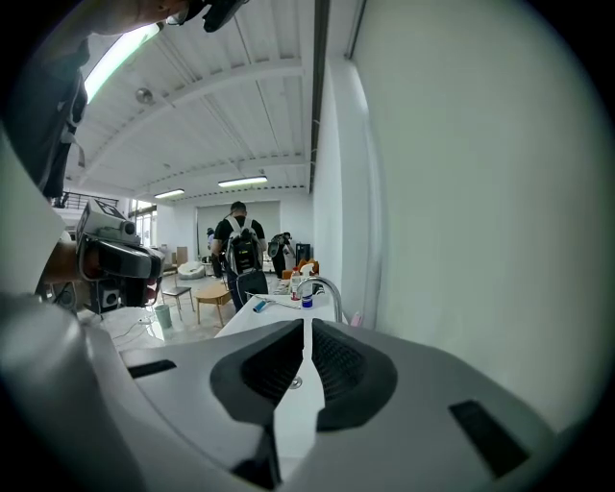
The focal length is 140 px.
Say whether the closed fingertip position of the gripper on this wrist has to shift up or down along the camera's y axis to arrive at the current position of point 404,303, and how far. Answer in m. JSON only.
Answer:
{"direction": "down", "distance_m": 0.141}

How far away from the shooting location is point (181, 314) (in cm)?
181.5

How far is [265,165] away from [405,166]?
9.519 feet

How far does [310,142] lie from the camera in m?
1.993

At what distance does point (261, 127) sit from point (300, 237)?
2.740 meters

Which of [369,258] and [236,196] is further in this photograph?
[236,196]

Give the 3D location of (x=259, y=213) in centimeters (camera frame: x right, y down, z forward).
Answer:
(-136.6, -97.5, 400.2)

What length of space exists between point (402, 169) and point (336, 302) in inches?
19.68

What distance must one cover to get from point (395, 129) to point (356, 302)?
2.517 ft

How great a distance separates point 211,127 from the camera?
154.0cm

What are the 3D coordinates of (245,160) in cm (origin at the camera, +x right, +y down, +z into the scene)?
(-129.5, -181.6, 264.0)

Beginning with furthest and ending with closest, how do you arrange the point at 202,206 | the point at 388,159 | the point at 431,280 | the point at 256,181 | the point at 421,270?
the point at 202,206 → the point at 256,181 → the point at 388,159 → the point at 421,270 → the point at 431,280

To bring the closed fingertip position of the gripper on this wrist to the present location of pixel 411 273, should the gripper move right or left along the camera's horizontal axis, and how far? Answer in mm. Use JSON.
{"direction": "right", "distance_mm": 342}

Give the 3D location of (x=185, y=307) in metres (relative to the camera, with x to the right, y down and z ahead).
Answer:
(-2.197, 1.073, 2.065)

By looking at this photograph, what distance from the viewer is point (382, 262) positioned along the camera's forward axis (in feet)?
2.013

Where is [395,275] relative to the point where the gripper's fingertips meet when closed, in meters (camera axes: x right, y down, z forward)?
(0.345, 0.053, 0.399)

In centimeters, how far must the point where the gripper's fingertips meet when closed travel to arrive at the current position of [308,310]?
68.9

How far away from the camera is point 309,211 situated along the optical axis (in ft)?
12.858

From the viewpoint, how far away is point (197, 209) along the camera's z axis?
399.4 cm

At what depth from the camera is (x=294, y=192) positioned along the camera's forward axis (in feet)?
12.806

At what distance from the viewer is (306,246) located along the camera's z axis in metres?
3.920

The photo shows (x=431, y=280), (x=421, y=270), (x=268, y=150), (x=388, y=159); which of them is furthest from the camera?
(x=268, y=150)

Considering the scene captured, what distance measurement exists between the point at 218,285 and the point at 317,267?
5.243 feet

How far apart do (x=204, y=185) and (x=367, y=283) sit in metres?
4.708

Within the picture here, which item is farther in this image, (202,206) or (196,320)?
(202,206)

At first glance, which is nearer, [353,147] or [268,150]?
[353,147]

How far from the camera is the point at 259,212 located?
13.124 feet
